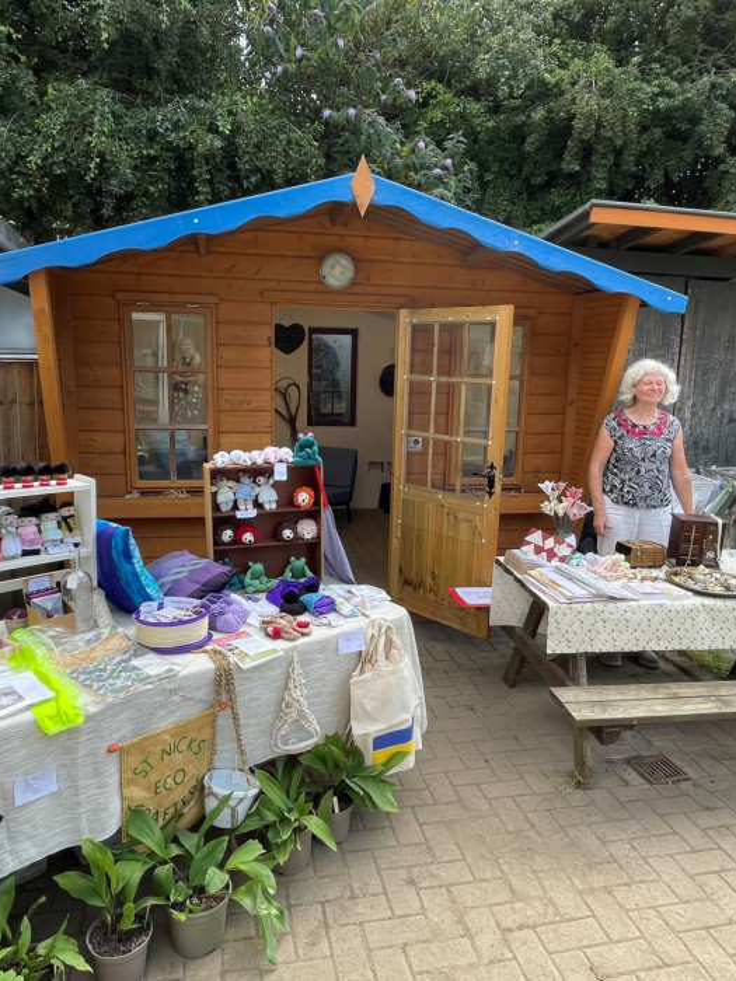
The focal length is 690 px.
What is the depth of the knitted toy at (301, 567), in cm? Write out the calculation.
Endpoints: (281, 576), (316, 576)
Physical size ≈ 17.6 cm
Apparent size = 316 - 281 = 35 px
Depth = focal length * physical size / apparent size = 690 * 17.6 / 35 = 347.0 cm
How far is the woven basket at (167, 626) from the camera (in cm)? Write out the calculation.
Endpoints: (135, 626), (209, 626)
Physical size ≈ 27.1 cm
Apparent size = 209 - 135 = 74 px
Depth = focal length * physical size / apparent size = 690 * 27.1 / 74 = 252.7 cm
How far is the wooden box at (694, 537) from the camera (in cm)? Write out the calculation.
Endpoints: (668, 540), (721, 540)
Physical size ≈ 27.9 cm
Apparent size = 721 - 668 = 53 px
Depth = focal length * physical size / apparent size = 690 * 27.9 / 53 = 363.2 cm
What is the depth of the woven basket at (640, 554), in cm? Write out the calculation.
Endpoints: (614, 550), (665, 550)
Physical size ≈ 27.0 cm
Apparent size = 665 - 614 = 51 px
Depth = focal length * physical size / apparent size = 690 * 27.0 / 51 = 365.3 cm
